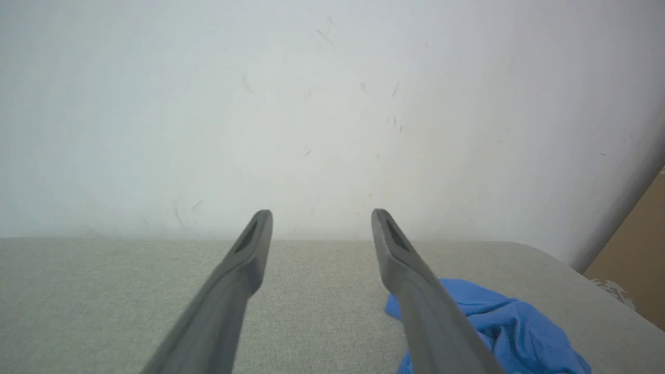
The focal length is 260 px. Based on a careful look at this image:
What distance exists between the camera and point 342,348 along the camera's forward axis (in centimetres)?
25.0

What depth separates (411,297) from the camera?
68 mm

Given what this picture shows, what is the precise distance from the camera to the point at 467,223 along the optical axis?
66.8cm

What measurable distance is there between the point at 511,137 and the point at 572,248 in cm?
58.3

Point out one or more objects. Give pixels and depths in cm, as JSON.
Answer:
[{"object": "garment", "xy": [515, 332], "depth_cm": 21.1}]

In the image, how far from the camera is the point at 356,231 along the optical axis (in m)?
0.59

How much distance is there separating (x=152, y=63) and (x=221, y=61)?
98 millimetres

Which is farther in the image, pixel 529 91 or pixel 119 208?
pixel 529 91

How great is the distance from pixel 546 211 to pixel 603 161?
0.22 m

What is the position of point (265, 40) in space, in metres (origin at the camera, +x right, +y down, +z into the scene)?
(-0.101, -0.220, 0.396)

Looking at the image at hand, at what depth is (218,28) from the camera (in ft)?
1.23

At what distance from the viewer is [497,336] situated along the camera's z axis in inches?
8.67

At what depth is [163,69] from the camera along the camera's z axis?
38.1 centimetres

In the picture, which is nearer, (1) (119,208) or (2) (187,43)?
(2) (187,43)

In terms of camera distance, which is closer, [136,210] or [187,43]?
[187,43]

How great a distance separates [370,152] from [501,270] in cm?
31.7

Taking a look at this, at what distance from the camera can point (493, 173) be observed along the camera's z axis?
617mm

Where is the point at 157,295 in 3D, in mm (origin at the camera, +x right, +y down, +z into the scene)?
(-188, 124, 274)
